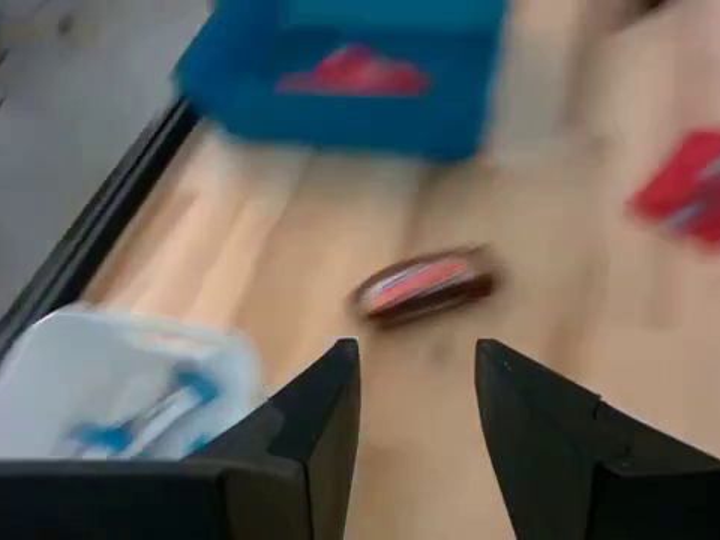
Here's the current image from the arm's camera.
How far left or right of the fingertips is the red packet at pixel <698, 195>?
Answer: Right 8.2 inches.
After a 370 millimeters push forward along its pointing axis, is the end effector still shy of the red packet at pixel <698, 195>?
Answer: Nope.
